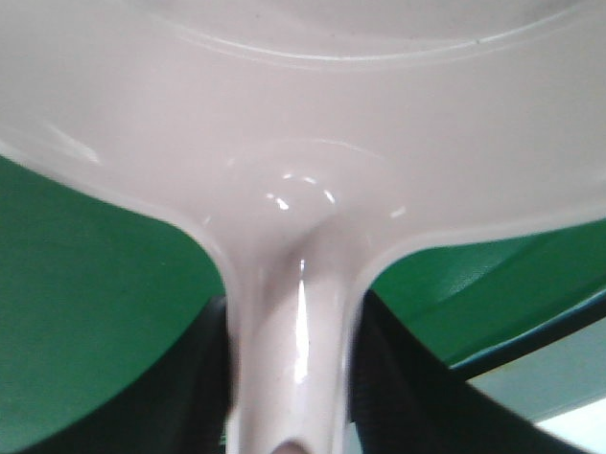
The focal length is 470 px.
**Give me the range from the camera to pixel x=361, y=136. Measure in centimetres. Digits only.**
11.7

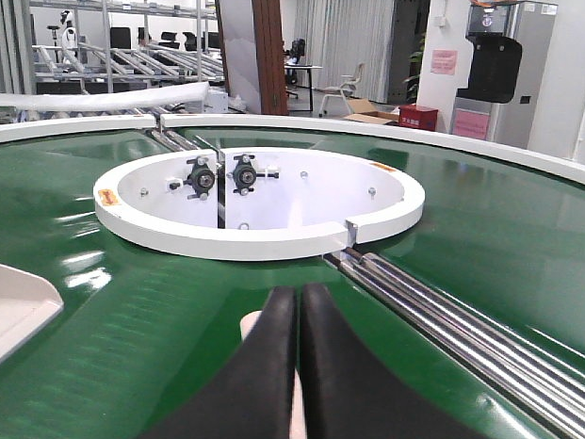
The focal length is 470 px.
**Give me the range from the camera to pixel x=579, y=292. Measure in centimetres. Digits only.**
65.5

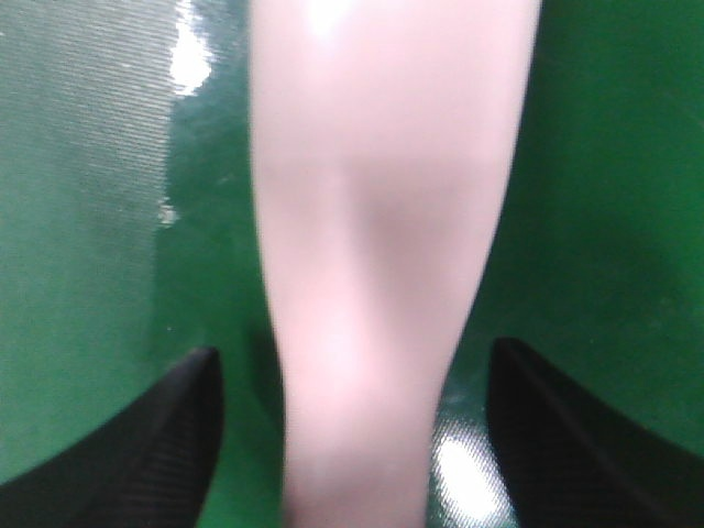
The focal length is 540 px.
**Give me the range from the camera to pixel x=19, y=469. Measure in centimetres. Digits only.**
16.4

